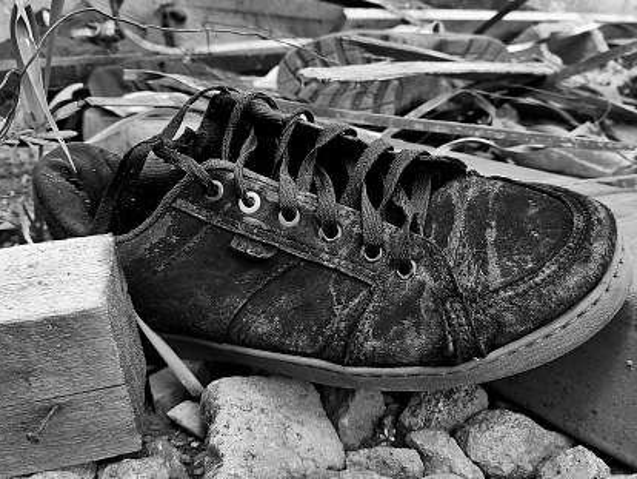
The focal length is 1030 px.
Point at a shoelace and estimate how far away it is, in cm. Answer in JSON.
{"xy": [300, 182], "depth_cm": 48.9}
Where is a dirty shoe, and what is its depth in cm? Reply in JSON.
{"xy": [354, 254], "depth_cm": 47.6}
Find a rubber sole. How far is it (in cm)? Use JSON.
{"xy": [442, 376], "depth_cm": 46.1}
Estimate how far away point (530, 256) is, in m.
0.462
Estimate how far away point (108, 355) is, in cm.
44.0
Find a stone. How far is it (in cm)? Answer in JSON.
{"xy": [443, 408], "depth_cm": 49.4}
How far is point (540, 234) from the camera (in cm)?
46.7
